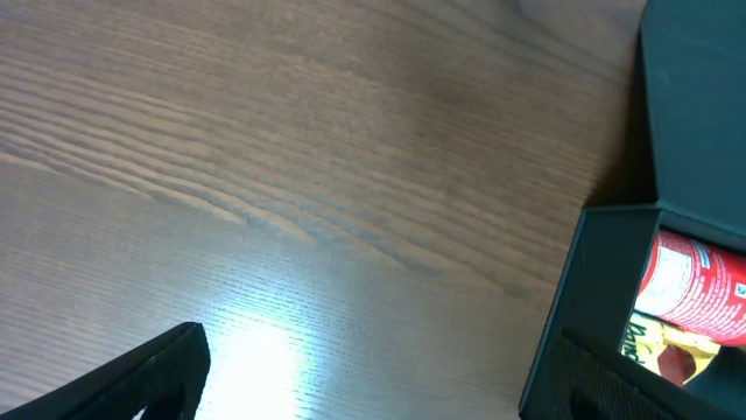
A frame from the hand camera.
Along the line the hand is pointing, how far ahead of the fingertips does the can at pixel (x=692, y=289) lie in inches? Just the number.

5.0

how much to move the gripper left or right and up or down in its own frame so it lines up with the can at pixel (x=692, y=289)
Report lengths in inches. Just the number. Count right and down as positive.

(+8.2, +3.2)

